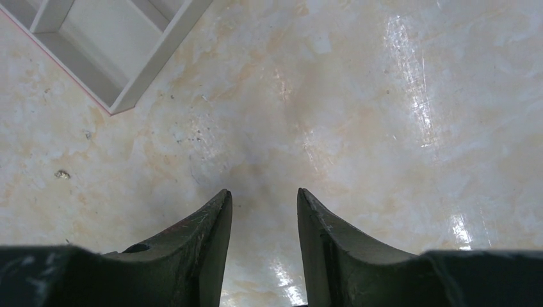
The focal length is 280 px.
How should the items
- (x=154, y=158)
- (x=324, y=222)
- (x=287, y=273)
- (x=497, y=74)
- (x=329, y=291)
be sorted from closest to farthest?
(x=329, y=291) → (x=324, y=222) → (x=497, y=74) → (x=154, y=158) → (x=287, y=273)

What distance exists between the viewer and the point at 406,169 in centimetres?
22.2

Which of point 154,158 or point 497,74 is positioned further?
point 154,158

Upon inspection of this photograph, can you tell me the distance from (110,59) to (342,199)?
0.782 ft

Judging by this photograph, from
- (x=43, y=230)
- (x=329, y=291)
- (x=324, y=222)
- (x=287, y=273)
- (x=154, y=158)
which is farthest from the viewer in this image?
(x=43, y=230)

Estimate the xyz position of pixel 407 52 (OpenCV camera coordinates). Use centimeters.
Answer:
(9.4, -7.1, 18.9)

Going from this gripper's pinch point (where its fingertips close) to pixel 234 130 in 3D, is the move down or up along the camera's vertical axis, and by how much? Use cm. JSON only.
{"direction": "up", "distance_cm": 4.2}

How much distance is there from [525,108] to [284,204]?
0.636 ft

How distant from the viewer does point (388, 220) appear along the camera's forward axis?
9.58 inches

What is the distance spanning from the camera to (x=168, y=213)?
29.7cm

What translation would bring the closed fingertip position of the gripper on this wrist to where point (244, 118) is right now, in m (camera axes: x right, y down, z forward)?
(-0.019, -0.052, 0.086)

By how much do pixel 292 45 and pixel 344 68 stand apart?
0.137 ft

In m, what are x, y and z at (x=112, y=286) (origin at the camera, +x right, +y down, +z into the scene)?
(-0.023, 0.019, 0.039)

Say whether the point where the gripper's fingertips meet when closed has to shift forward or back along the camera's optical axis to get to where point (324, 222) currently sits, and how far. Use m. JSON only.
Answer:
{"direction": "back", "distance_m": 0.053}

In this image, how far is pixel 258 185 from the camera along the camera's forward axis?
258mm

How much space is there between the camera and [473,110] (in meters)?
0.195

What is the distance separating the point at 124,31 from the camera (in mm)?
227

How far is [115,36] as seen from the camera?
0.230 metres

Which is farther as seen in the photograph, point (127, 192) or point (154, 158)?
point (127, 192)

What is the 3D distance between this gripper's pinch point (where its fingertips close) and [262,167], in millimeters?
101

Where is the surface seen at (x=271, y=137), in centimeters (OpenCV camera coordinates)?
(-0.1, -1.5, 23.6)

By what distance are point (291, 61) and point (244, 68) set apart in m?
0.038

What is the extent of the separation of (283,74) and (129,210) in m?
0.229

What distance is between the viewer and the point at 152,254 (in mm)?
64

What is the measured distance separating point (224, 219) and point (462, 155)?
19.2cm

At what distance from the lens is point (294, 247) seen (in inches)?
10.93

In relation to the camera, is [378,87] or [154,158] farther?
[154,158]
